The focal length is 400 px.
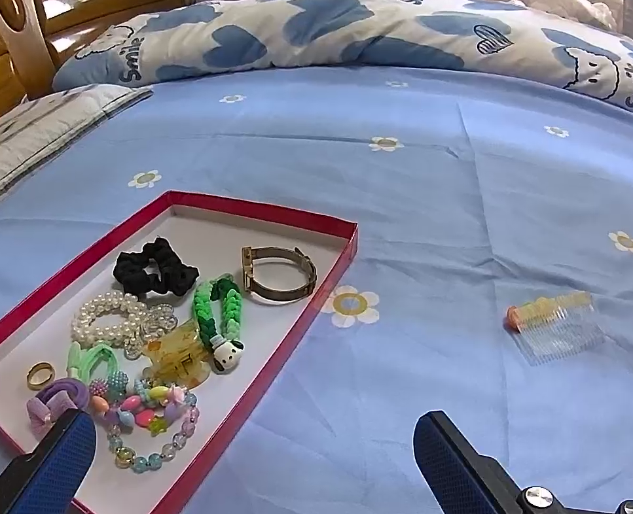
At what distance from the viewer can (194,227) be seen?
1.280 feet

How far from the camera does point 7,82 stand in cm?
79.7

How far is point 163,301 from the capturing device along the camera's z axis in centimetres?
30.4

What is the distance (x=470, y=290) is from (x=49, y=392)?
315mm

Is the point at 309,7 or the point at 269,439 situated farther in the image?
the point at 309,7

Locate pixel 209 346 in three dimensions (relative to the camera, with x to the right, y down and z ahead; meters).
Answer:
(-0.069, 0.058, 0.251)

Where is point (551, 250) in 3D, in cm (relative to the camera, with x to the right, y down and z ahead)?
(22.9, -1.2, 34.4)

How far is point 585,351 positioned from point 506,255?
4.60 inches

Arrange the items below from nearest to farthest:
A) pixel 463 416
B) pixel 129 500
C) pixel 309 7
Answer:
pixel 129 500
pixel 463 416
pixel 309 7

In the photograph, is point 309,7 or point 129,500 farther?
point 309,7

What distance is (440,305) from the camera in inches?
11.59

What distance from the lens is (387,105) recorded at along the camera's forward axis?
65.0 centimetres

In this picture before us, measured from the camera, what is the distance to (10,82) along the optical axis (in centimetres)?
80.8

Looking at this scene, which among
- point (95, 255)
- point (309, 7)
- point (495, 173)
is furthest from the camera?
point (309, 7)

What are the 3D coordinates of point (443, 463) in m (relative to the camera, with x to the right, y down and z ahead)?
(0.035, 0.052, 0.091)

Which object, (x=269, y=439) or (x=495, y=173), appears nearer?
(x=269, y=439)

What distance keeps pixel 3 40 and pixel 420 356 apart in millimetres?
1249

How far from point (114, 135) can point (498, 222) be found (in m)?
0.633

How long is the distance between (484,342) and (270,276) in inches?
6.87

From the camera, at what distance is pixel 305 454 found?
0.201 m

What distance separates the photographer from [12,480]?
0.190 feet

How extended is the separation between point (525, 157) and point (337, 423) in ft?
1.511

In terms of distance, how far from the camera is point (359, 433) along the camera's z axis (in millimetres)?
211
